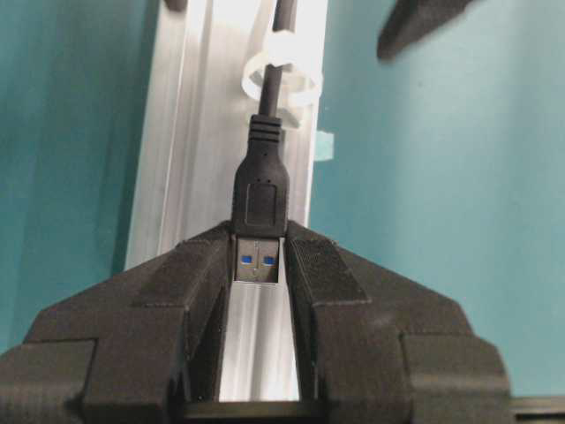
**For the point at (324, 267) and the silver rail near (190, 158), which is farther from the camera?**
The silver rail near (190, 158)

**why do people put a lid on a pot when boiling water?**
a lid traps the heat so the water boils faster.

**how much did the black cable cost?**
i can't tell what the cable cost just from a photo.

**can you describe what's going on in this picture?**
a dark gripper is holding a black usb cable by its plug, with the metal end facing the camera. behind it there's a long silver rail with a whitish ring near the cable, all against a teal surface. a couple of blurry dark shapes poke in at the top.

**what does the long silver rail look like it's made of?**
it looks like it's made of metal, probably aluminum.

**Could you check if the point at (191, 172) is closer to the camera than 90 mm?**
No

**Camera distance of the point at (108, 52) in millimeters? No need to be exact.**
224 mm

